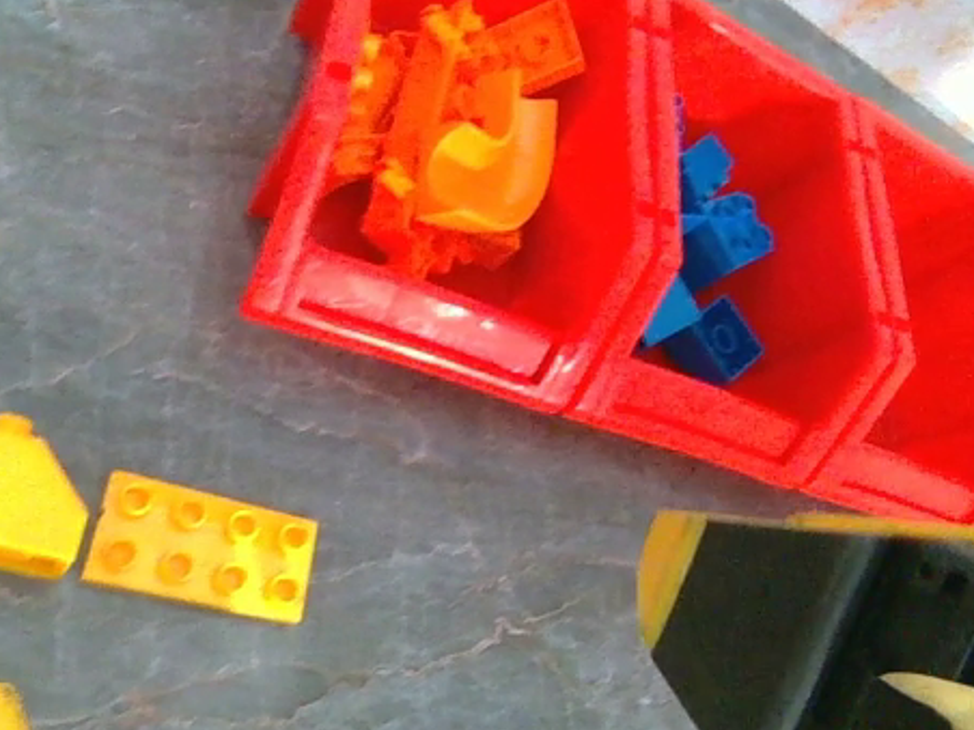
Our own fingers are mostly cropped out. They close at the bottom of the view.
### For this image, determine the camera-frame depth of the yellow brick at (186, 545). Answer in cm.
24.4 centimeters.

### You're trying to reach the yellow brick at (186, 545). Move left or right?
Left.

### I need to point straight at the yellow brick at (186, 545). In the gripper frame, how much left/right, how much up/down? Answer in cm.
Left 7.3 centimeters, then down 7.0 centimeters.

